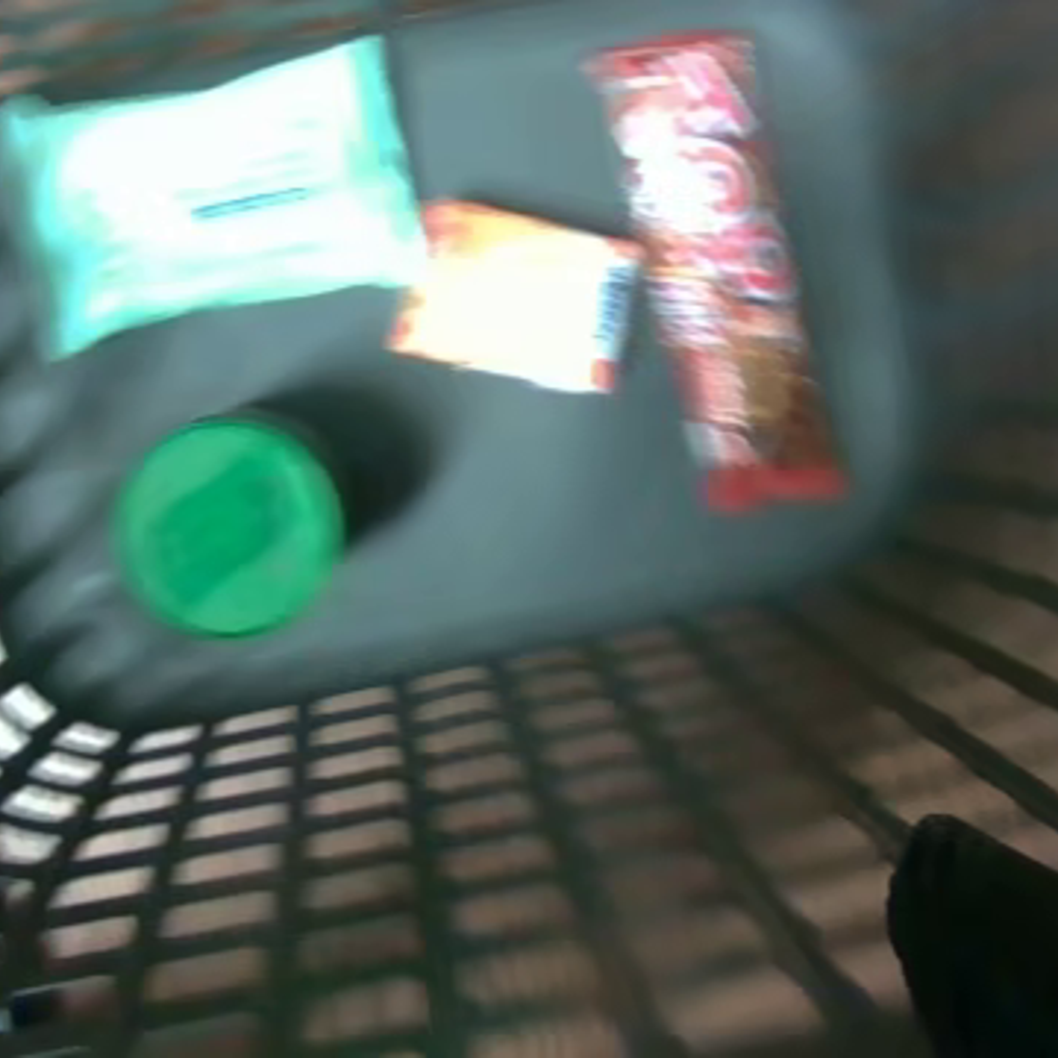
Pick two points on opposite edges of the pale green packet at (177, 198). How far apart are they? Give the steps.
Actual span ≈ 13.6 cm
Endpoints: (23, 231), (403, 152)
Span in the image = sqrt((403 - 23)^2 + (231 - 152)^2) = 388 px
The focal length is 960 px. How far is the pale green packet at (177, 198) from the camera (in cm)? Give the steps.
Depth = focal length * actual span / span in the image = 960 * 13.6 / 388 = 33.6 cm
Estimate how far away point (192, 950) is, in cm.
23.1
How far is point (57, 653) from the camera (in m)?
0.363
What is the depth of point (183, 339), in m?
0.353
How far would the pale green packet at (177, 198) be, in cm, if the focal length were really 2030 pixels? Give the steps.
Depth = focal length * actual span / span in the image = 2030 * 13.6 / 388 = 71.2 cm
